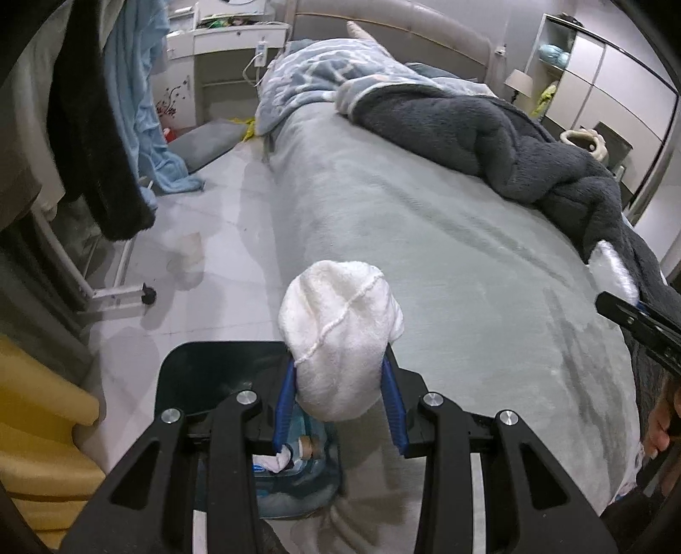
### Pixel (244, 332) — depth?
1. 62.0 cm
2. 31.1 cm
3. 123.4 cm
1.

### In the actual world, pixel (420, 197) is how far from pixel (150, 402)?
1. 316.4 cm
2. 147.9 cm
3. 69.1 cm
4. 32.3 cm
3.

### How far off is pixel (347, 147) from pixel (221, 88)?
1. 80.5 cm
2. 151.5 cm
2.

